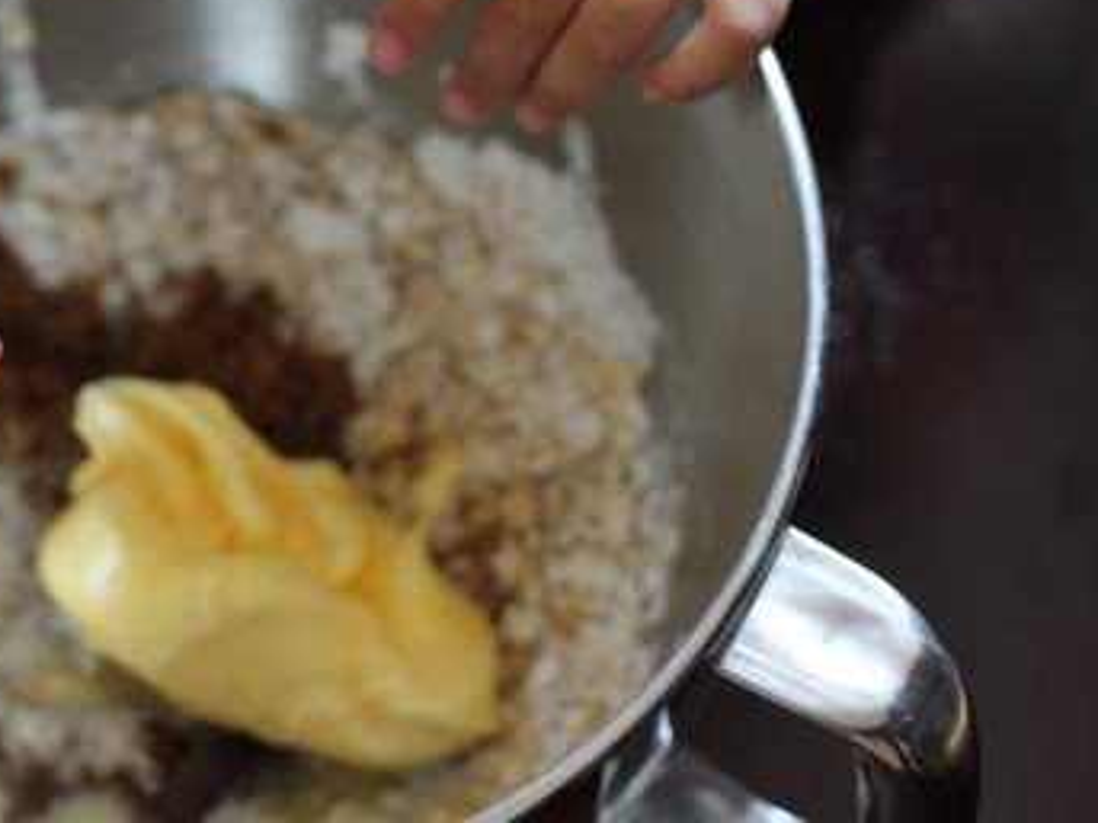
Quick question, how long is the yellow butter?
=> close to 8.5 cm
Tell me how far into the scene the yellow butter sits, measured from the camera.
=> I'd say 56.7 cm.
